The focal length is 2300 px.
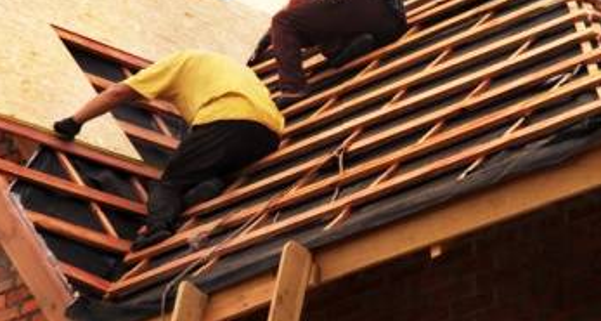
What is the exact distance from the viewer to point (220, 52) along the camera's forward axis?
47.8ft

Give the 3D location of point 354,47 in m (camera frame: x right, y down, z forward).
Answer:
(0.29, -0.62, 12.59)

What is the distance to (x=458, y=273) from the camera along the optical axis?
34.5ft

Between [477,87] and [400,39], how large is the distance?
64.8 inches

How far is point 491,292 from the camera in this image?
1032cm

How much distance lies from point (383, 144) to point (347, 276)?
2.44ft

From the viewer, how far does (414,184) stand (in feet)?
33.9

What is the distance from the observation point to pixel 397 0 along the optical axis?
12573 millimetres

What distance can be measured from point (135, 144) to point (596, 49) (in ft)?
10.9

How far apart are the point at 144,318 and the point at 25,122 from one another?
1.92 m

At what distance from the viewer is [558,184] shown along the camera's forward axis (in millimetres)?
9470

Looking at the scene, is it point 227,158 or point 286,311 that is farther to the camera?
point 227,158

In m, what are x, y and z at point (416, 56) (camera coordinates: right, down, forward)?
(0.61, -0.54, 12.02)

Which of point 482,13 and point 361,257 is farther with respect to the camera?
point 482,13

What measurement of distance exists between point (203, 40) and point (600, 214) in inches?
201

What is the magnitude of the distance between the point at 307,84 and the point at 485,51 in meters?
1.60

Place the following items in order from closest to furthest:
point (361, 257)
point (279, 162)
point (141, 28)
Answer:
point (361, 257) → point (279, 162) → point (141, 28)

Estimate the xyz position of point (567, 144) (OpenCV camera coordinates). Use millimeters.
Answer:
(1092, -64, 9422)

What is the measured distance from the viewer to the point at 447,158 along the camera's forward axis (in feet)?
33.8

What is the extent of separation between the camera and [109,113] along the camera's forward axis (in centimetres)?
1309

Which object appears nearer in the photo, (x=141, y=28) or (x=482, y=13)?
(x=482, y=13)

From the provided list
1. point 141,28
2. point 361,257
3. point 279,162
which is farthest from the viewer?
point 141,28

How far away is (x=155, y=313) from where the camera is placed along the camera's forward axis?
10.9m
